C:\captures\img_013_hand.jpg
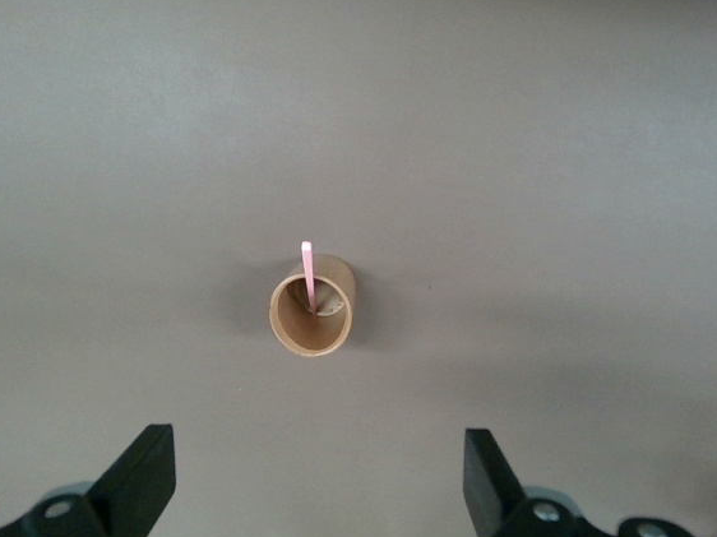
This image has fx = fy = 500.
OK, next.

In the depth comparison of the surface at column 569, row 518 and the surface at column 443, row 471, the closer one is the surface at column 569, row 518.
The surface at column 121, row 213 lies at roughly 59 cm from the camera.
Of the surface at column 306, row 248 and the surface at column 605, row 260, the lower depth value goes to the surface at column 306, row 248.
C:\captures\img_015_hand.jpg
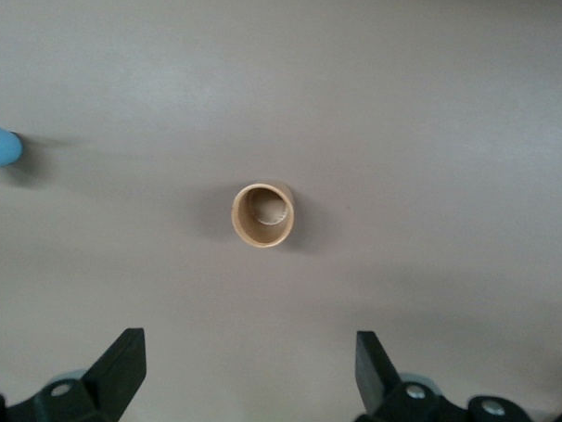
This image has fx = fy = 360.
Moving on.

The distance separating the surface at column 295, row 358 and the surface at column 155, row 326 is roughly 25 cm.
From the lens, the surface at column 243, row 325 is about 62 cm away.
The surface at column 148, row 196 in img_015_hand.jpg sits 59 cm from the camera.
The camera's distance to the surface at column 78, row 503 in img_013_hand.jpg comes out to 11 cm.
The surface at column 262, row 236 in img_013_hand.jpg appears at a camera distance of 59 cm.
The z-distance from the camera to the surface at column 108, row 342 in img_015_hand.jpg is 63 cm.
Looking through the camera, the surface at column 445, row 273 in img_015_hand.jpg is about 58 cm away.
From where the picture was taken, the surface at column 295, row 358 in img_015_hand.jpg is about 62 cm away.
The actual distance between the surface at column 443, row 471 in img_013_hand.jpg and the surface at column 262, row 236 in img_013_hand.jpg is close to 38 cm.
